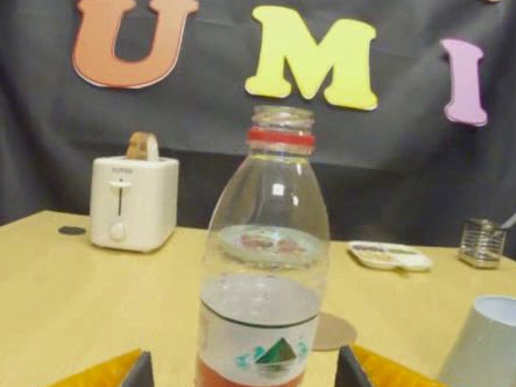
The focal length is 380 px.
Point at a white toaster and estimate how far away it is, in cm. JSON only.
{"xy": [132, 201], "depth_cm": 55.9}
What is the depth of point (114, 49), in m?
0.801
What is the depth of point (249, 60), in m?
0.849
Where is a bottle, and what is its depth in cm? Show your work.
Position in the image: (266, 233)
Opposite edges: (201, 277), (324, 291)
Apparent size = sqrt((324 - 201)^2 + (291 - 277)^2) = 124 px
True size: about 5.4 cm
Distance from the camera = focal length * true size / apparent size = 380 * 5.4 / 124 = 16.5 cm
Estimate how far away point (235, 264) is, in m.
0.158
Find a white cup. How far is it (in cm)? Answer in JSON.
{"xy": [489, 364], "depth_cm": 23.3}
